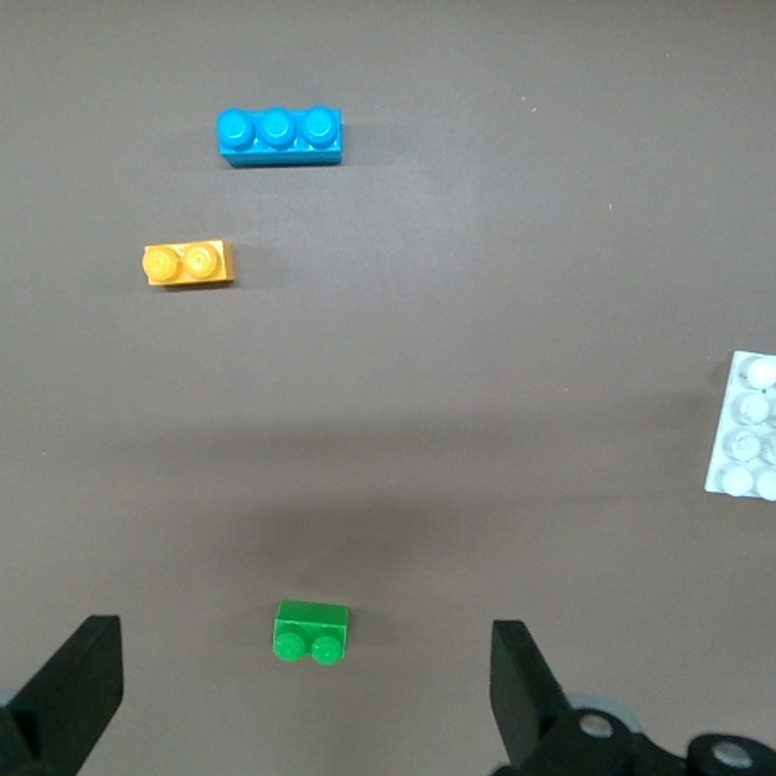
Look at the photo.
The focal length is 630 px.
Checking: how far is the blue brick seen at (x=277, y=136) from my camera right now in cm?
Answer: About 47.2 centimeters
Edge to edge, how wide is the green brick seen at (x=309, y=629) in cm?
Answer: About 6.2 centimeters
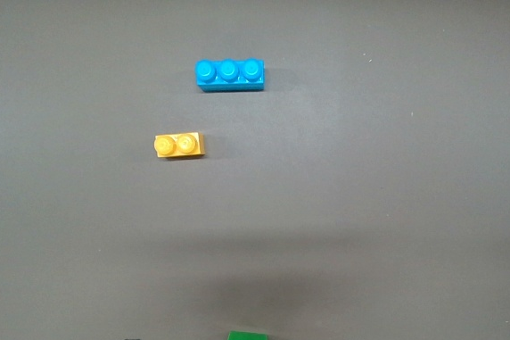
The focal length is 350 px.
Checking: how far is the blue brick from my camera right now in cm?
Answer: About 47.2 centimeters
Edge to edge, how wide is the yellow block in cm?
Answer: About 3.2 centimeters
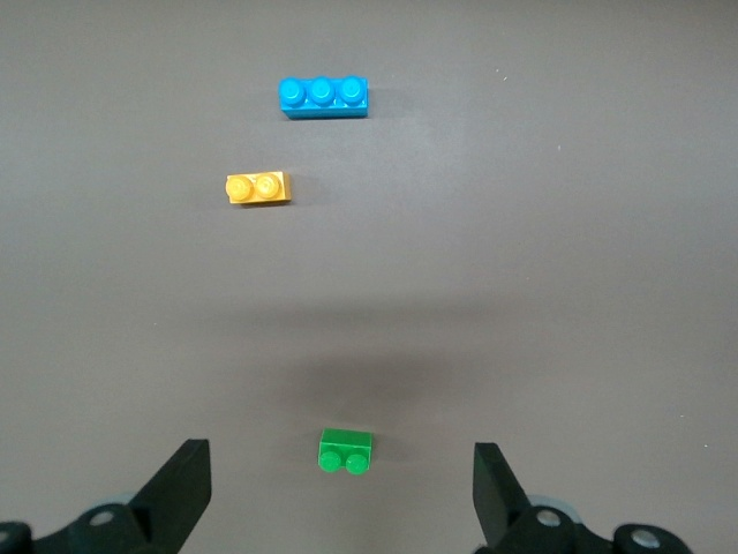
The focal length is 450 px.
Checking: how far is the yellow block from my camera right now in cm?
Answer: About 50.0 centimeters
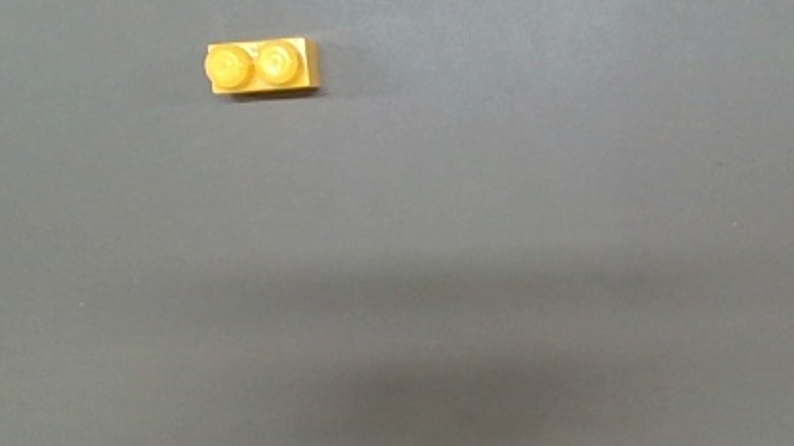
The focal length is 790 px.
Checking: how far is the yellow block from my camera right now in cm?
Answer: About 49.9 centimeters
